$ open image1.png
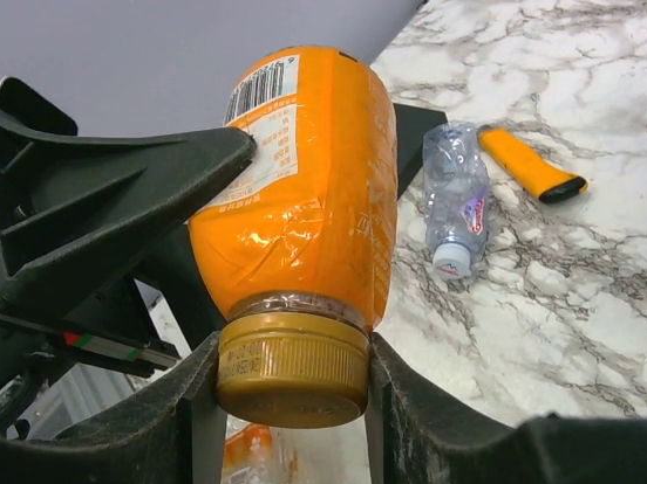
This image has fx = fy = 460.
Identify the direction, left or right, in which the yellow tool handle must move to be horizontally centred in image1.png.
Left
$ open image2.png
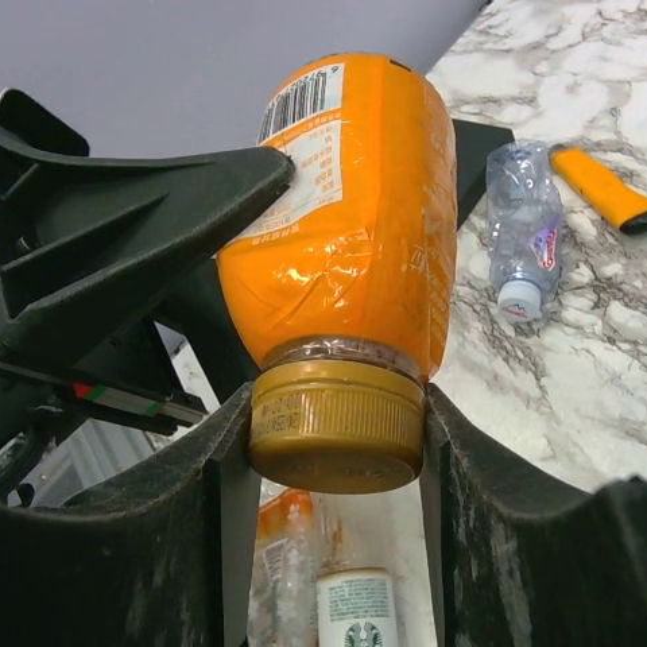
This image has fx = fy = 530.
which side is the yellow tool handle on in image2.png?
Right
